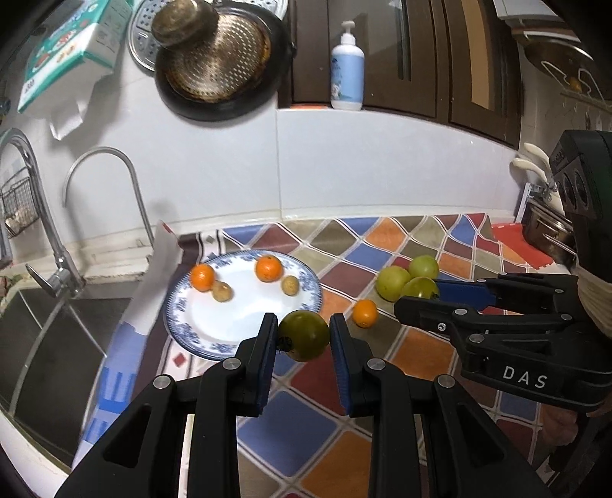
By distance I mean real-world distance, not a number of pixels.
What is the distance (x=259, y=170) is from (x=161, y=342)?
1.036ft

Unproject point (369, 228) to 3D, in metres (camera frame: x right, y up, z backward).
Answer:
(0.128, 0.062, -0.439)

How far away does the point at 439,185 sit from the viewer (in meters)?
0.446

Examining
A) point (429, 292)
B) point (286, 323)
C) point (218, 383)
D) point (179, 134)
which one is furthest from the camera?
point (179, 134)

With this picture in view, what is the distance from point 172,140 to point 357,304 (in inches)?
15.68

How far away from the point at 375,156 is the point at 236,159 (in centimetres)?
25.5

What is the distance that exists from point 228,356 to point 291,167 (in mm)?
319

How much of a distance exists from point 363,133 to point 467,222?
0.333 meters

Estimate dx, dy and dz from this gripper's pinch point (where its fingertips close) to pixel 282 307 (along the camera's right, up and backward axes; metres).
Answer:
(-0.026, -0.027, -0.173)

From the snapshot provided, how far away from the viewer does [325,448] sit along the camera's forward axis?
15.5 cm

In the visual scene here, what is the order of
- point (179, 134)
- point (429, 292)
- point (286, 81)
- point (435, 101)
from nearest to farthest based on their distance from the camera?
1. point (429, 292)
2. point (179, 134)
3. point (286, 81)
4. point (435, 101)

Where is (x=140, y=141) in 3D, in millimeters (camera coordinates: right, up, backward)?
(-294, 216, -311)

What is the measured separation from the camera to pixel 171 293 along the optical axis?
1.006 feet

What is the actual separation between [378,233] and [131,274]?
50.2cm

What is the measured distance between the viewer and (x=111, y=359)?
216 millimetres

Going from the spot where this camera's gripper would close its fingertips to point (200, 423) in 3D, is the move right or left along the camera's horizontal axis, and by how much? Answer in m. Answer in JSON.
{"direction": "left", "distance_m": 0.028}

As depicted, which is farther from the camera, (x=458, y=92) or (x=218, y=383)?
(x=458, y=92)

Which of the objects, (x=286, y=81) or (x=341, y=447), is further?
(x=286, y=81)

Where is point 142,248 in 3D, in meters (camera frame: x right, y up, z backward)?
(-0.338, 0.026, -0.412)

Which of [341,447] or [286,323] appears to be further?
[341,447]

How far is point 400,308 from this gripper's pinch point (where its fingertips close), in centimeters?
6.5

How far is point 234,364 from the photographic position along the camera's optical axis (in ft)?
0.251

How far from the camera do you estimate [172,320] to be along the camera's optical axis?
265mm

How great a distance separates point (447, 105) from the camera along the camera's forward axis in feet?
1.304

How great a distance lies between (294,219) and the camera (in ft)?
1.418

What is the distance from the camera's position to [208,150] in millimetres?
351

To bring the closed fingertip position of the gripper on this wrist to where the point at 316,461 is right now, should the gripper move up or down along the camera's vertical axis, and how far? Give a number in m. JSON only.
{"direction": "down", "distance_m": 0.136}
